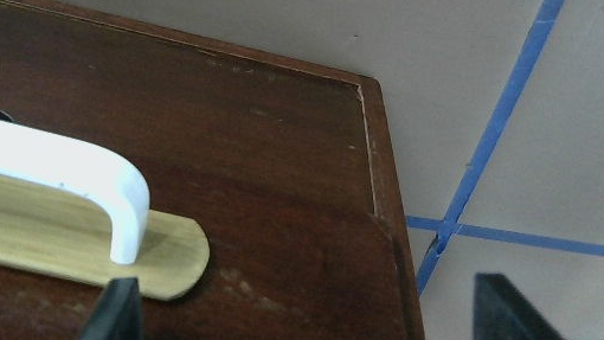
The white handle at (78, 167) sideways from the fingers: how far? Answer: 5.9cm left, more or less.
